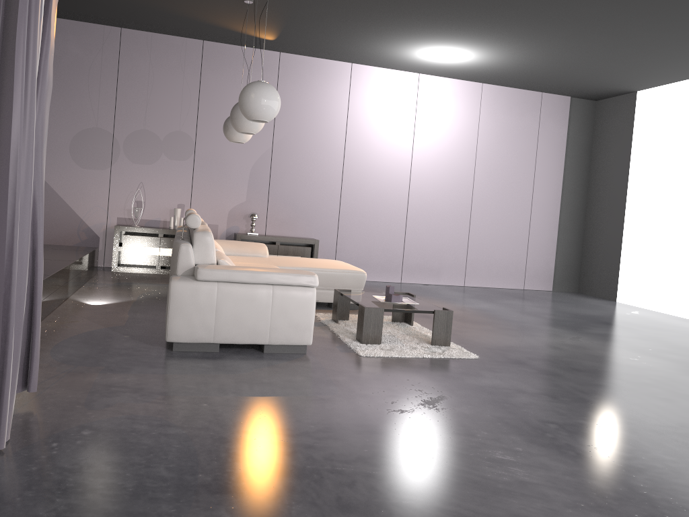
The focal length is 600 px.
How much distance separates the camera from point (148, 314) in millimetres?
4779

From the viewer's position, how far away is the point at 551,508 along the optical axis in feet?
6.72

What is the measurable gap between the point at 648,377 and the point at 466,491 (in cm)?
257

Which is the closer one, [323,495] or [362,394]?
[323,495]

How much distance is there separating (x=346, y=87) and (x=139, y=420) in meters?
6.38

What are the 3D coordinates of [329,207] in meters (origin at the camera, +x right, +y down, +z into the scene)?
(-0.21, -0.30, 8.23)

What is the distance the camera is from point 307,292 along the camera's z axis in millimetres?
3883

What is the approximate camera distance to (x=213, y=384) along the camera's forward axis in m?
3.12

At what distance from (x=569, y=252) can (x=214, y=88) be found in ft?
19.2

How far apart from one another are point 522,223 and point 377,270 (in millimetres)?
2401

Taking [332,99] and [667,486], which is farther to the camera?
[332,99]

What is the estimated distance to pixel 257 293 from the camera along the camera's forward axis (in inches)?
149

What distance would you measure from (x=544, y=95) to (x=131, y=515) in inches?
338

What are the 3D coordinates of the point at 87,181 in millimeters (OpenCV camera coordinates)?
(-3200, -592, 7411)

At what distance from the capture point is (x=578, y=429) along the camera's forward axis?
9.47ft

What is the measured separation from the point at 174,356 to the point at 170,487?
168 centimetres

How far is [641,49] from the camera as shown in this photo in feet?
21.4

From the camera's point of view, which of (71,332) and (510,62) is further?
(510,62)

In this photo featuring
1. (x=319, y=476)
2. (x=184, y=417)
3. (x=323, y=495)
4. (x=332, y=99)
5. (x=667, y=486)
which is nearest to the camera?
(x=323, y=495)

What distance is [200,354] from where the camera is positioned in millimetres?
3693

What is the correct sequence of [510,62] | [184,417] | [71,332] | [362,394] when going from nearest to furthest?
[184,417]
[362,394]
[71,332]
[510,62]

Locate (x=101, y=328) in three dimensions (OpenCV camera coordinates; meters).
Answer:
(-1.70, 0.69, 4.17)

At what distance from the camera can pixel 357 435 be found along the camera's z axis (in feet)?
8.45
